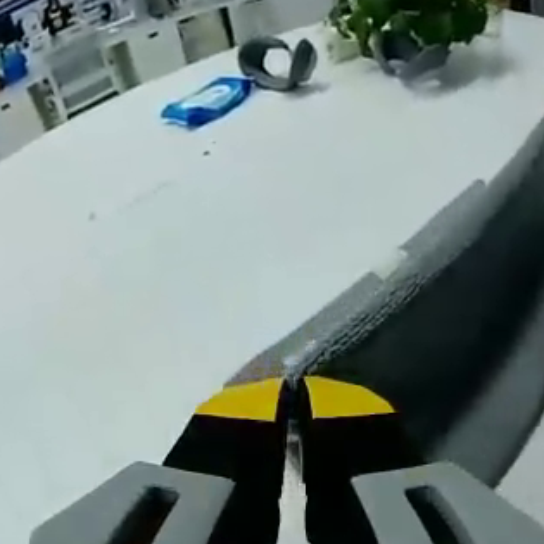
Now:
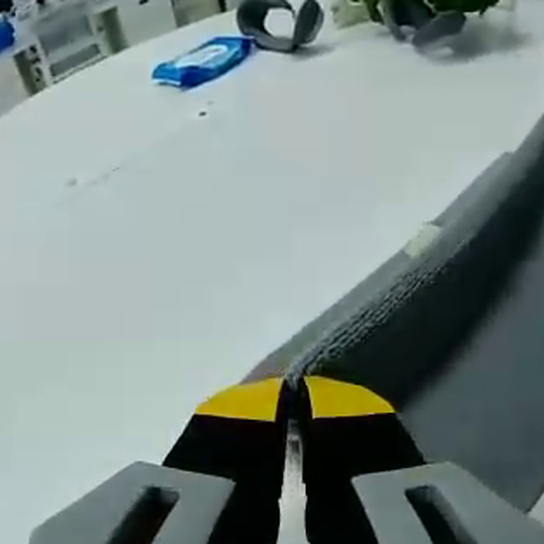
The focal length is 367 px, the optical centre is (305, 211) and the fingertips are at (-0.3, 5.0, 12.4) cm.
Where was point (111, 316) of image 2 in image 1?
[126, 330]
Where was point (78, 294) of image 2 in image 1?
[96, 311]
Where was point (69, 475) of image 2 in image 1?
[77, 474]
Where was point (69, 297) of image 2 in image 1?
[88, 314]
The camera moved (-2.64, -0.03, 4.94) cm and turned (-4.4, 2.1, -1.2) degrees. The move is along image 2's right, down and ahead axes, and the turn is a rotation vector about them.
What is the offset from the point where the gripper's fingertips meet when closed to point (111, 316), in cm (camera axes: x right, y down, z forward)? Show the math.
Match in image 1: (126, 330)
Lens distortion: too large to triangulate
Depth ≈ 25.2 cm
Right of the camera ≈ -15.4 cm
Down from the camera ≈ 8.3 cm
From the fingertips = (right, down, depth) - fingertips = (-15.4, 8.3, 25.2) - (-0.3, 5.0, 12.4) = (-15.1, 3.3, 12.8) cm
Between the fingers? no
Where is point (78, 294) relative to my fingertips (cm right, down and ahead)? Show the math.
Match in image 1: (96, 311)
Lens distortion: too large to triangulate
Depth ≈ 27.0 cm
Right of the camera ≈ -19.9 cm
Down from the camera ≈ 7.2 cm
From the fingertips = (right, down, depth) - fingertips = (-19.9, 7.2, 27.0) - (-0.3, 5.0, 12.4) = (-19.6, 2.2, 14.6) cm
Between the fingers? no
